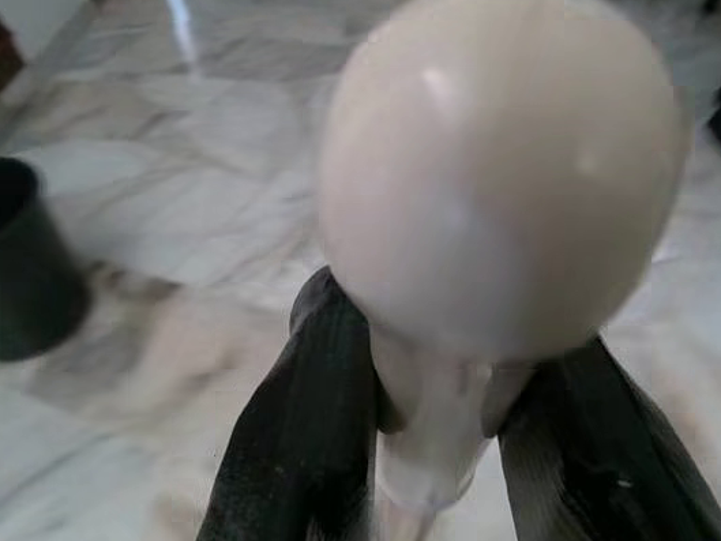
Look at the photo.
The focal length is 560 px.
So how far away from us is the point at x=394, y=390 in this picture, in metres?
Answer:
Looks like 0.070 m.
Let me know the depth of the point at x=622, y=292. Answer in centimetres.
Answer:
Estimated at 6.4 cm.
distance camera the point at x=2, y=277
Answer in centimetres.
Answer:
It's about 90.8 cm away.
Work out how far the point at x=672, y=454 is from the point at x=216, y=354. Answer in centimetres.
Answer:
Approximately 99.1 cm.
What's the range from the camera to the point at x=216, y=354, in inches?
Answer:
About 39.5 in from the camera.
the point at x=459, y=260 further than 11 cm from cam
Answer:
Nope
